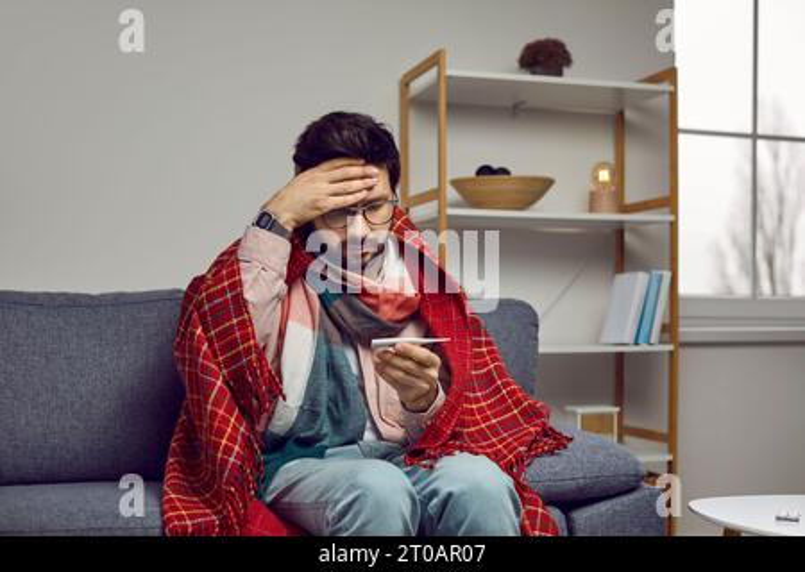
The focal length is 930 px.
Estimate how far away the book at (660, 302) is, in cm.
277.1
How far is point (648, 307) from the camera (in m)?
2.78
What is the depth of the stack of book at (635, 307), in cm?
278.1
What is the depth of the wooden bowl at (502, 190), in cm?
267.0
